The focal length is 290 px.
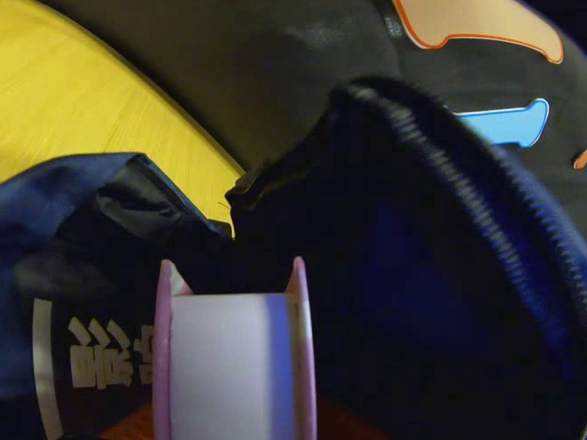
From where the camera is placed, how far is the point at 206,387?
0.170 ft

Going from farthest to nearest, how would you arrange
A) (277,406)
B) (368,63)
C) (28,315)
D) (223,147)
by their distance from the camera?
(223,147) > (368,63) > (28,315) > (277,406)

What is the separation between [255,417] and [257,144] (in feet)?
1.448

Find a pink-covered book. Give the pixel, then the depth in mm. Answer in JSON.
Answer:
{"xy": [231, 401], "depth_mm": 51}

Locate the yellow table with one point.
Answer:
[36,108]

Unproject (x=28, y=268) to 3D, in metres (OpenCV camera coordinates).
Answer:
(-0.157, 0.025, 0.113)

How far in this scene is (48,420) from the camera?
76mm

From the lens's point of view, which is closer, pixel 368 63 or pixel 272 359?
pixel 272 359

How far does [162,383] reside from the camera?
4.9cm

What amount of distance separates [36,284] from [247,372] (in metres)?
0.156

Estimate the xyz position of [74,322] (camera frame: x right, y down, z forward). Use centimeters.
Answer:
(-13.9, 6.9, 13.0)

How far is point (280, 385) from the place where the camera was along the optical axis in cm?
5.5

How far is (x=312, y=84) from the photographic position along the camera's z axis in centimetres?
32.1

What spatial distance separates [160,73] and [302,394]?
40.7cm

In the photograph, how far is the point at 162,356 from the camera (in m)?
0.053

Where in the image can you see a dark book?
(89,365)

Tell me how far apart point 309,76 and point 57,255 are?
1.088ft

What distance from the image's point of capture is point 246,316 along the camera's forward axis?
0.063 meters

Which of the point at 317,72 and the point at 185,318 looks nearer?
the point at 185,318

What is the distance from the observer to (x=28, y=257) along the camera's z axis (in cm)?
11.3
